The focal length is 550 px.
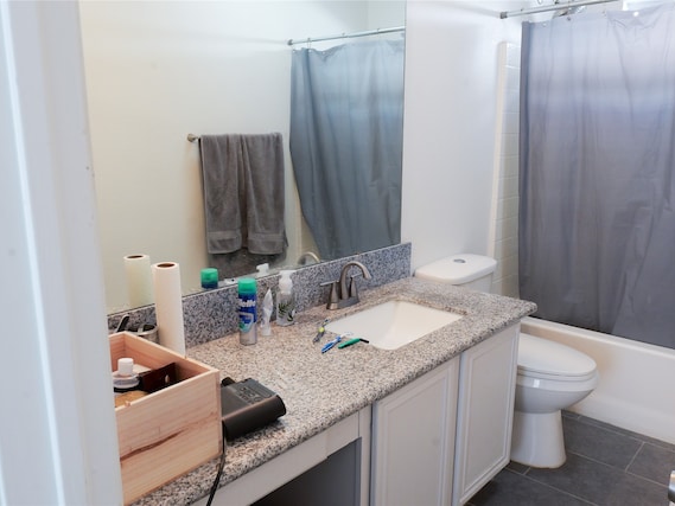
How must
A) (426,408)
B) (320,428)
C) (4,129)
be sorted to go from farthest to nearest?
1. (426,408)
2. (320,428)
3. (4,129)

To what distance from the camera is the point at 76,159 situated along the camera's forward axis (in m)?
0.45

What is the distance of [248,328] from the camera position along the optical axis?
152 centimetres

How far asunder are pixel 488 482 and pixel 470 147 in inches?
56.5

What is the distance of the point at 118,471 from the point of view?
1.75 feet

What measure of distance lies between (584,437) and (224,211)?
192 centimetres

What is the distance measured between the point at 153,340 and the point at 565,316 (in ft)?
7.17

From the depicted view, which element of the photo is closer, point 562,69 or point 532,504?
point 532,504

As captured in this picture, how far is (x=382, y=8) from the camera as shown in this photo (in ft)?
6.52

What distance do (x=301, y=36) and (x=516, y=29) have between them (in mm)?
1454

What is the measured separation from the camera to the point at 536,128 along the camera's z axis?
267 centimetres

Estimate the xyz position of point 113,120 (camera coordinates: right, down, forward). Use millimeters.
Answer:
(-539, -320, 1337)

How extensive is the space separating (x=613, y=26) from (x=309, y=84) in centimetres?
148

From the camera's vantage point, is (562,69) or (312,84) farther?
(562,69)

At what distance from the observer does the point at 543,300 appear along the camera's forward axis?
2.83m

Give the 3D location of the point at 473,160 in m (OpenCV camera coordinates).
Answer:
(0.64, -0.43, 2.60)

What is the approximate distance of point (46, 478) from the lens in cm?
46

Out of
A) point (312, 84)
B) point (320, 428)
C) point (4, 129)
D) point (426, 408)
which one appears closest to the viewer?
point (4, 129)

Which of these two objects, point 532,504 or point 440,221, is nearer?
point 532,504

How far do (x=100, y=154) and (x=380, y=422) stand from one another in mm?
939

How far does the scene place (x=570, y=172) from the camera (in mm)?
2621

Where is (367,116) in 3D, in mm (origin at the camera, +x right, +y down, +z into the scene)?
(109, -501, 2035)

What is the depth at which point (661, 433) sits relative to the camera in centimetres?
246
